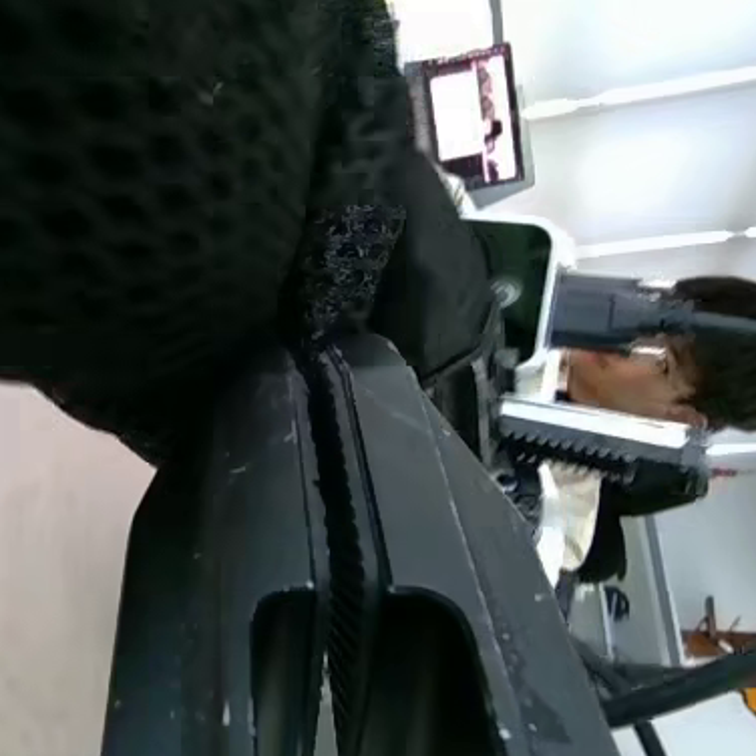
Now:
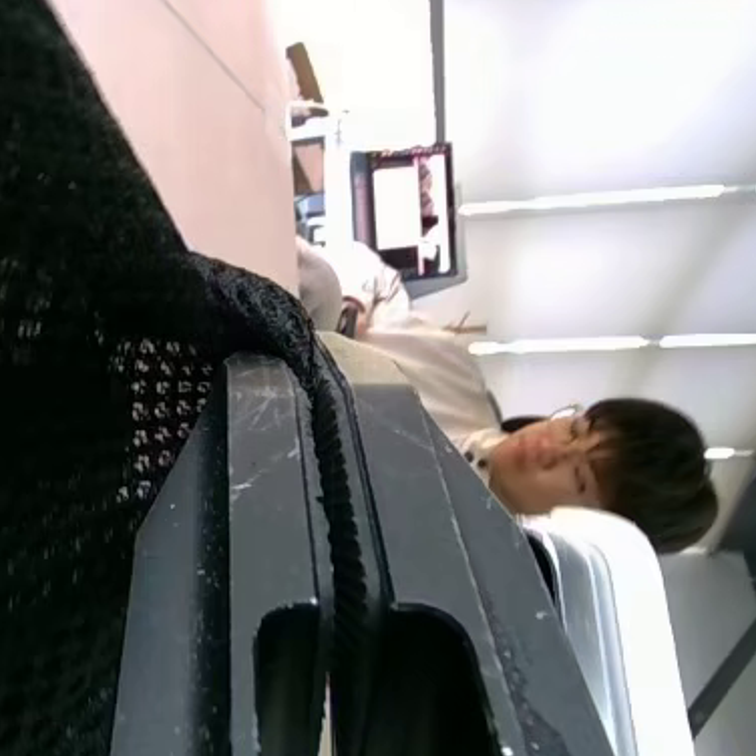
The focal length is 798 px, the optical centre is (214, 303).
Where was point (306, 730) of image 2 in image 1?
on the gripper
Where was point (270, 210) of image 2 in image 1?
hidden
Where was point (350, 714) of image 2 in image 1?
on the gripper
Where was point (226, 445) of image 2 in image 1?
on the gripper
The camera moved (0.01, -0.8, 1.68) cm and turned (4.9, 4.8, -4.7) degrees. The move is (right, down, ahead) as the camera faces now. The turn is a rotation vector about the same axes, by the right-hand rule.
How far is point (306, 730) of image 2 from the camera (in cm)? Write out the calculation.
In image 1: it moves with the camera, so can't triangulate
Estimated depth ≈ 5.8 cm
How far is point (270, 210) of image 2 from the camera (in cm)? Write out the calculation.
In image 1: hidden, so can't triangulate
Estimated depth ≈ 59.0 cm
